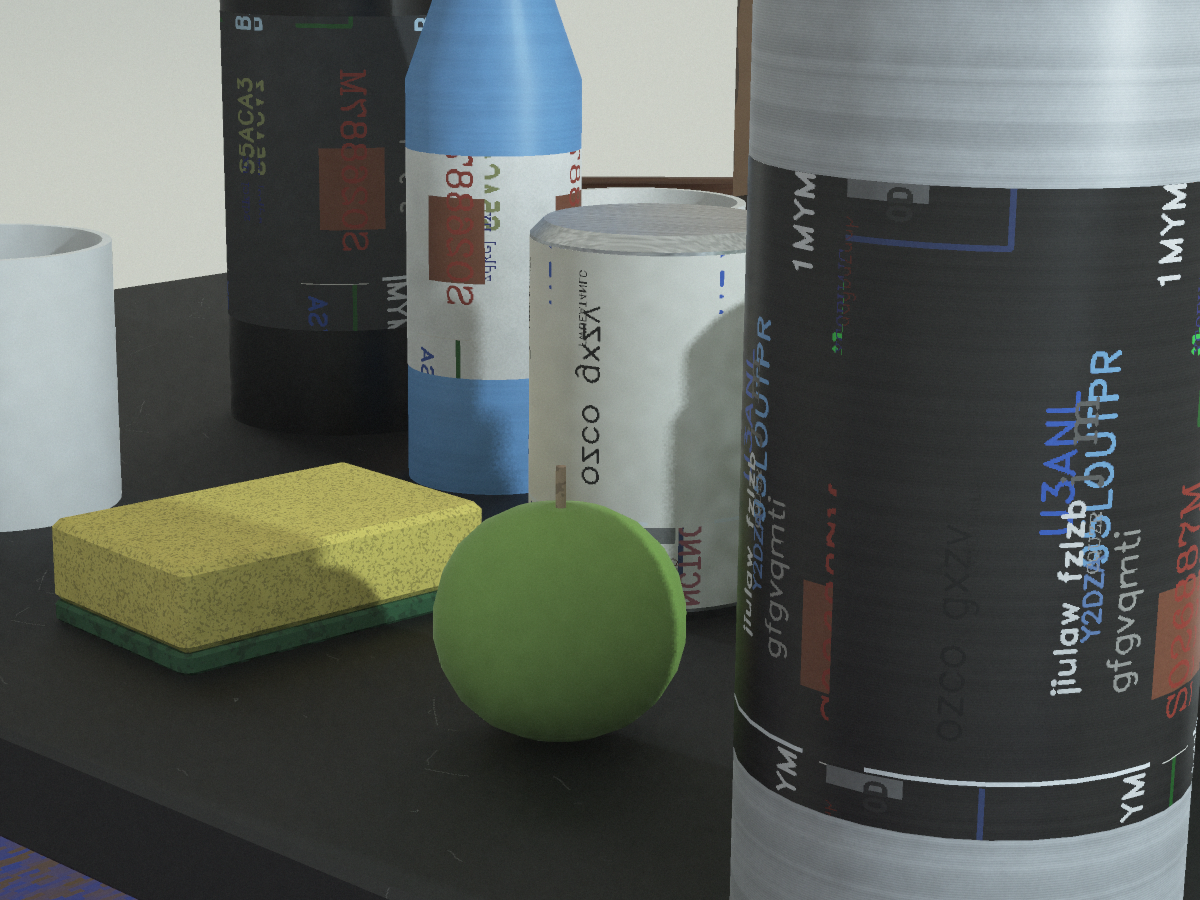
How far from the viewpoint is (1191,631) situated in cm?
42.0

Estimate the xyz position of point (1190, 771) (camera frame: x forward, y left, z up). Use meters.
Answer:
(0.433, -0.110, -0.060)

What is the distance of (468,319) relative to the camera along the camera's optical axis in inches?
30.58

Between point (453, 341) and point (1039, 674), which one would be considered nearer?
point (1039, 674)

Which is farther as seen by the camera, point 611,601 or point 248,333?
point 248,333

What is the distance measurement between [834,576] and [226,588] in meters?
0.245

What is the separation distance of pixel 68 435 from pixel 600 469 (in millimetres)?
198

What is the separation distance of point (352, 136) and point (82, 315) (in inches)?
5.76

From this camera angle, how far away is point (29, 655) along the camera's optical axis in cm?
62.3

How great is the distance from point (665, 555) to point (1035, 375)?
184mm

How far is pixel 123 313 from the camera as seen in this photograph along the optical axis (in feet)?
3.645

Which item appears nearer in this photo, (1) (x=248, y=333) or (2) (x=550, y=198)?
(2) (x=550, y=198)

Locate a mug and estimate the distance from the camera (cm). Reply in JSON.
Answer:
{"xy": [57, 375], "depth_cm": 73.8}

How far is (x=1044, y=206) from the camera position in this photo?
38.2 cm

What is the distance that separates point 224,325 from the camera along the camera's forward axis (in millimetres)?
1084

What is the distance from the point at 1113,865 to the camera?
0.416 metres

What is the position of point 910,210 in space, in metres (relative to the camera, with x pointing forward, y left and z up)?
(0.387, -0.052, 0.040)

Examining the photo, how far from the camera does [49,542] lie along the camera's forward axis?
0.728m
